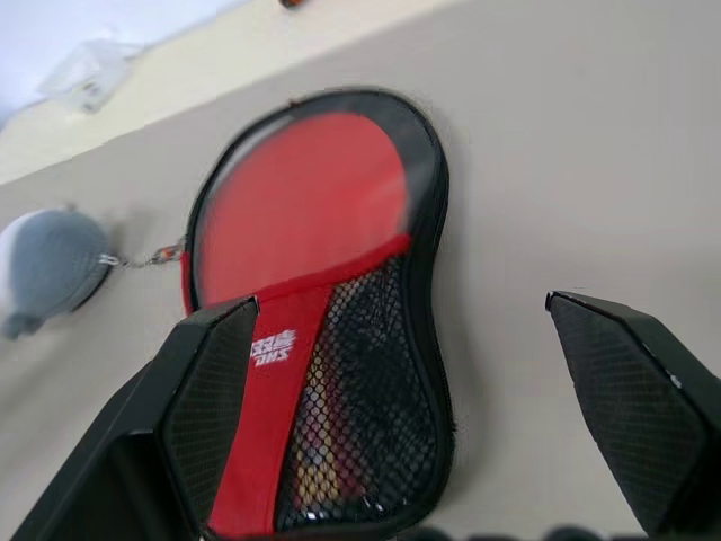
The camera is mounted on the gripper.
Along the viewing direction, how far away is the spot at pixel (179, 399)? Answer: 63 mm.
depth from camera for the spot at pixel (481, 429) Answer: 175 mm.
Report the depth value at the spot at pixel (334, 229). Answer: 257 mm.
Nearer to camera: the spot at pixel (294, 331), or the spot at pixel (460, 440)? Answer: The spot at pixel (460, 440).
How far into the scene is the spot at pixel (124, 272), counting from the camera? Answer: 347 mm.
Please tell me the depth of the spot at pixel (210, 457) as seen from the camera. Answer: 73 mm.
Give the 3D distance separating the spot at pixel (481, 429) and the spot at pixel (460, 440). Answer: 10 mm.
